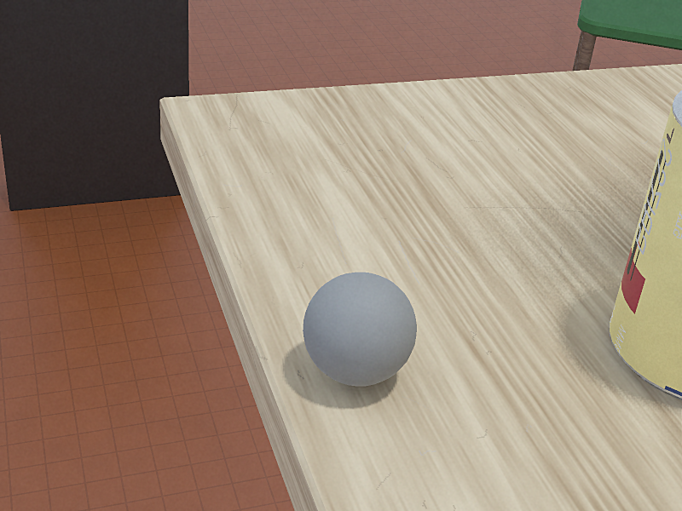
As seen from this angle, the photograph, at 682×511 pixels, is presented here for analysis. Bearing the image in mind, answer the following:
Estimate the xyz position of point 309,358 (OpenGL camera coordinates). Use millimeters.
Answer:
(-13, -41, -395)

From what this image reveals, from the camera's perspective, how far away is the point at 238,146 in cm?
53.5

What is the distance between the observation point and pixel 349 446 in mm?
357

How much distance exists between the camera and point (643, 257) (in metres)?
0.38

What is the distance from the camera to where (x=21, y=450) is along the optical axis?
1585 mm

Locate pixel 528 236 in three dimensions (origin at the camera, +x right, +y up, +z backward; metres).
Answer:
(0.090, 0.009, -0.483)

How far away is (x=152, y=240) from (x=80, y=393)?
18.83 inches

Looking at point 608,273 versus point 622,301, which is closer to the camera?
point 622,301

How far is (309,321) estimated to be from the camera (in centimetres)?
36.9

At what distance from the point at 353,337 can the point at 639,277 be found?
0.12 metres

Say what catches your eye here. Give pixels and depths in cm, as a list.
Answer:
- ball (360, 329): 35.7 cm

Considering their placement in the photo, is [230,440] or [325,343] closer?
[325,343]

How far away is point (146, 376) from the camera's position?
1752 mm

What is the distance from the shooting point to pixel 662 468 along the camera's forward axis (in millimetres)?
360

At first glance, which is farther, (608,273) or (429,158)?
(429,158)

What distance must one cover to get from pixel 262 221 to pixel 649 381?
0.19m

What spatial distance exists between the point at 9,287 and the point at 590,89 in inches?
60.22

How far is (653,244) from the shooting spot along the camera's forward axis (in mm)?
375
